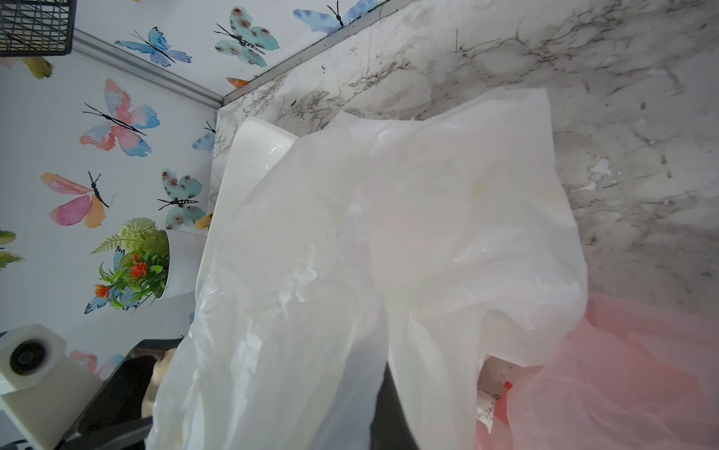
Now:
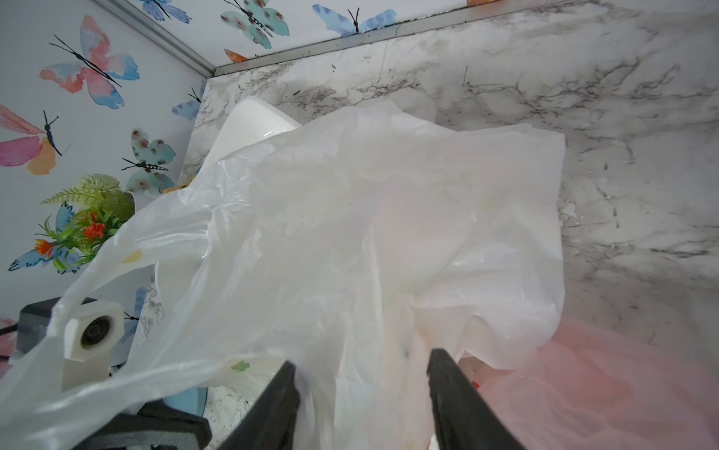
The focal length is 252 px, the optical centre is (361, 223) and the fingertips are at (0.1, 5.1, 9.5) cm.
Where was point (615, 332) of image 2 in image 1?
[678, 309]
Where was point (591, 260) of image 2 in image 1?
[638, 223]
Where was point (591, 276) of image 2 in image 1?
[641, 243]
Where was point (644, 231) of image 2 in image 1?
[708, 176]
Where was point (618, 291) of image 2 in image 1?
[681, 256]
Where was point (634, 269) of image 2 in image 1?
[699, 226]
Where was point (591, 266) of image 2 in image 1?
[640, 230]
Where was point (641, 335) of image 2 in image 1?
[715, 309]
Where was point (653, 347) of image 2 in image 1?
out of view
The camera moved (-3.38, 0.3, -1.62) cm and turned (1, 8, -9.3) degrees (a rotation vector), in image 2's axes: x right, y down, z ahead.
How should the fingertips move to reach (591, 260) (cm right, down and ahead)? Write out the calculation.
In image 1: (638, 223)
Lens distortion: small
Without the rotation = (638, 223) rotated by (-1, -8, 9.3) degrees = (567, 264)
Disparity in x = 567 - 591 = -24 px
Pixels from centre = 567 - 361 = 206 px
Depth = (focal length * move right - pixels from centre * move ahead) / disparity = (252 * (-3.38) - 206 * (-1.62)) / (-24) = (-851.76 - (-333.72)) / (-24) = -518.04 / (-24) = 21.6 cm
Right of the camera ≈ 19.8 cm
Down from the camera ≈ 2.9 cm
Offset = (right, down, depth) - fingertips = (19.8, 2.9, 21.6) - (0.1, 5.1, 9.5) = (19.7, -2.2, 12.1) cm
Would closing now pinch that exact spot? no
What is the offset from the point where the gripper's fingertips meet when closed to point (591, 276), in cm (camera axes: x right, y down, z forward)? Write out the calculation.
In image 1: (641, 243)
Lens distortion: small
Without the rotation = (641, 243) rotated by (-1, -8, 9.3) degrees = (567, 281)
Disparity in x = 567 - 591 = -24 px
Pixels from centre = 567 - 361 = 206 px
Depth = (focal length * move right - pixels from centre * move ahead) / disparity = (252 * (-3.38) - 206 * (-1.62)) / (-24) = (-851.76 - (-333.72)) / (-24) = -518.04 / (-24) = 21.6 cm
Right of the camera ≈ 19.8 cm
Down from the camera ≈ 4.3 cm
Offset = (right, down, depth) - fingertips = (19.8, 4.3, 21.6) - (0.1, 5.1, 9.5) = (19.7, -0.8, 12.1) cm
Would closing now pinch that exact spot? no
